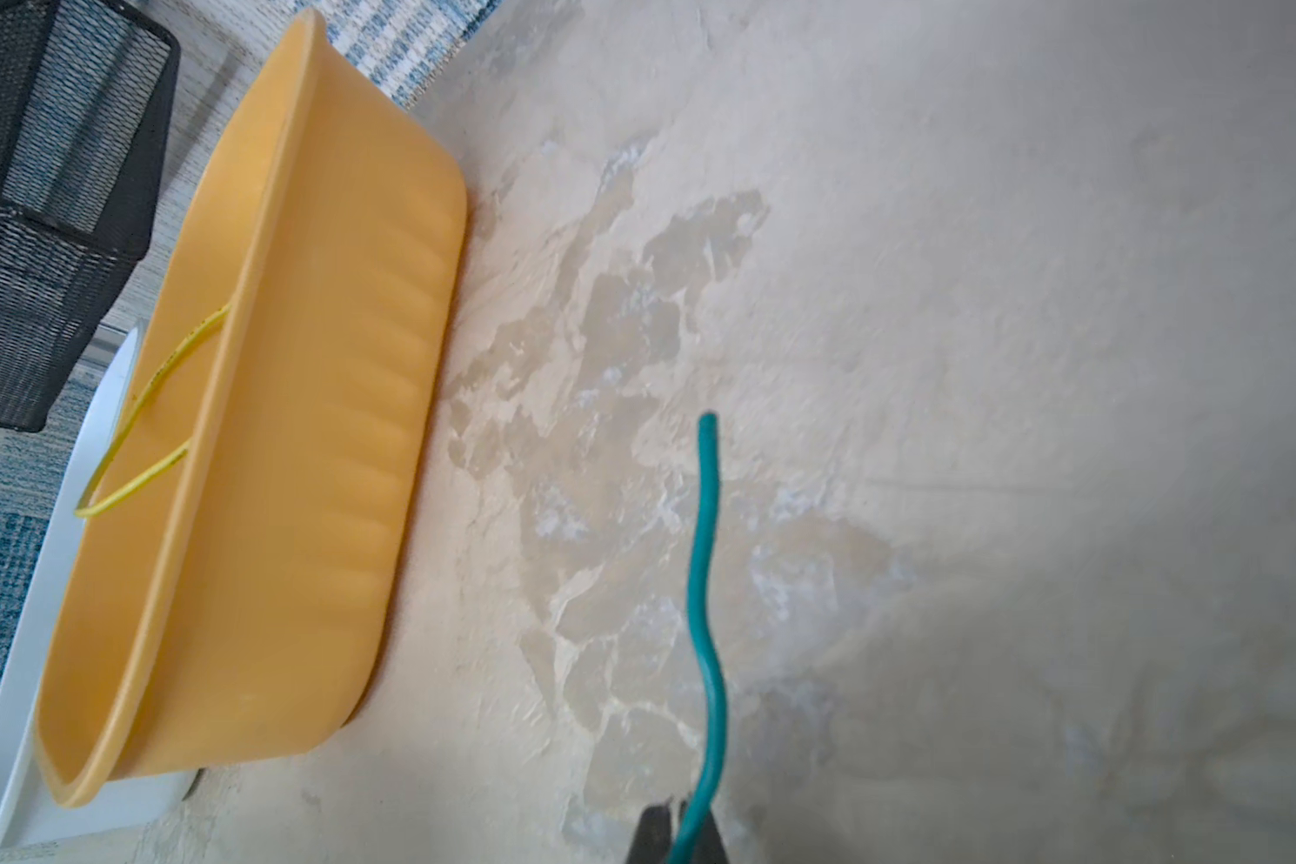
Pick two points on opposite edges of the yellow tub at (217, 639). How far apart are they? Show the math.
Physical size ≈ 20.3 cm
Edge pixels: (178, 769), (380, 93)
Size in pixels = √((380 − 178)² + (769 − 93)²) = 706 px
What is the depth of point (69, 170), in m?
0.37
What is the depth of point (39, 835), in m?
0.24
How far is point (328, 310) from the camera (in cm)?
17.7
